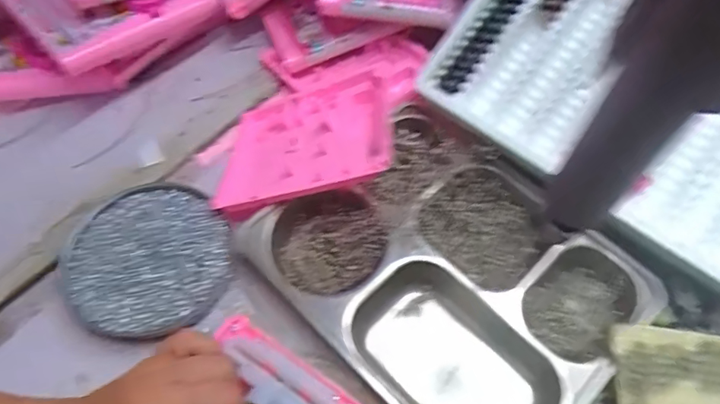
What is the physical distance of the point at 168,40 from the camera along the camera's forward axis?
534 millimetres

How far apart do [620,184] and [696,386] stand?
0.220 meters

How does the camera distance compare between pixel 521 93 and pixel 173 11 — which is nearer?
pixel 521 93

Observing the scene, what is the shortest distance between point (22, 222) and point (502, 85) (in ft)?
1.476

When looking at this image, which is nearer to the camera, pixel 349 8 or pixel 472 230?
pixel 472 230

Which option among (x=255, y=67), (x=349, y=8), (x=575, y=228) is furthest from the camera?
(x=255, y=67)

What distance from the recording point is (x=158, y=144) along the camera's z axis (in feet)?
1.691

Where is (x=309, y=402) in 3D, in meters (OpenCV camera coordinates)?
(-0.034, 0.134, 0.339)

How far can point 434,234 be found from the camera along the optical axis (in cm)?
43.1

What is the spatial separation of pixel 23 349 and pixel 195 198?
175mm

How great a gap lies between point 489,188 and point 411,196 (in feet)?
0.235

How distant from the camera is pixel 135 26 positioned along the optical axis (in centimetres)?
48.7

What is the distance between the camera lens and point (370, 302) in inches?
16.04

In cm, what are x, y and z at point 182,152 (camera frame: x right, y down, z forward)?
(-17.4, -4.9, 51.1)

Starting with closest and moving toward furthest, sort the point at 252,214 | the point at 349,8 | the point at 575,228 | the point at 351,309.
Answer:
the point at 575,228 < the point at 351,309 < the point at 252,214 < the point at 349,8

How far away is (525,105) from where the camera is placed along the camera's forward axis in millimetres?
454

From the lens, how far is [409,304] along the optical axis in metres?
0.420

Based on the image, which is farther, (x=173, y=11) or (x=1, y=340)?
(x=173, y=11)

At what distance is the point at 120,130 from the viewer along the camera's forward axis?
1.726 ft

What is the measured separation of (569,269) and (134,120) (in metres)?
0.440

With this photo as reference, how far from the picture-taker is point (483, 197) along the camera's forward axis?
44.8 centimetres

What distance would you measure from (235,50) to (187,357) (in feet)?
1.215

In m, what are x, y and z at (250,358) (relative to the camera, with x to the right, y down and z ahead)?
(-0.075, 0.107, 0.351)
